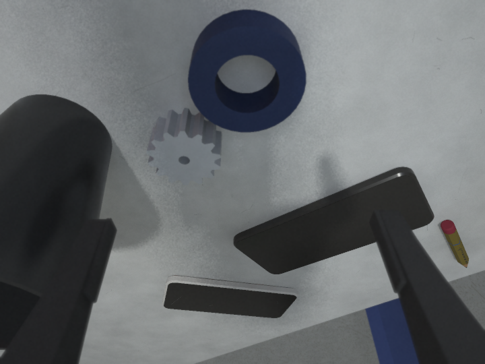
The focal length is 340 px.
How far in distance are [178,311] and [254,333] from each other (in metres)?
0.12

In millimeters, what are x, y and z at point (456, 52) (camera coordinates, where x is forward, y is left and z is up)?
(176, -111, 67)

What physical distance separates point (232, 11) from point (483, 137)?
0.18m

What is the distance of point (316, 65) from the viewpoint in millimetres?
180

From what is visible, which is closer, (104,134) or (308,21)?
(308,21)

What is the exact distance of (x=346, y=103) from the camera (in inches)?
7.80

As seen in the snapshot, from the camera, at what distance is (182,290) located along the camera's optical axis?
13.95 inches

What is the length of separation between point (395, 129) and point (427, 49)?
52mm

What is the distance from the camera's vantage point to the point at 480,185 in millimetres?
252

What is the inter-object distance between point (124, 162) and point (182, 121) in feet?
0.21

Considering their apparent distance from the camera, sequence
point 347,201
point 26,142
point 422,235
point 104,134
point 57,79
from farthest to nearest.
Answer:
point 422,235
point 347,201
point 104,134
point 57,79
point 26,142

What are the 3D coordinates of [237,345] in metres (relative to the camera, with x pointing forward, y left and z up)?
(0.507, 0.007, -0.244)

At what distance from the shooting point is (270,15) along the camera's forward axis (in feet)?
0.53

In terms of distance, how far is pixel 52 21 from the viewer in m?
0.16

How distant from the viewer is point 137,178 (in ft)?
0.79

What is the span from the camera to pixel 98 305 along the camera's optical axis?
15.67 inches

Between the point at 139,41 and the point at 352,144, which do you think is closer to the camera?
the point at 139,41

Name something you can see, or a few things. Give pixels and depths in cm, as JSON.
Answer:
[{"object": "phone", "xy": [334, 222], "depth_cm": 27.0}, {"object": "gear", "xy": [184, 143], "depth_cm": 19.1}, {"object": "pencil", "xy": [455, 242], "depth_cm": 29.1}, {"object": "cup", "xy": [44, 196], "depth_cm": 14.5}]
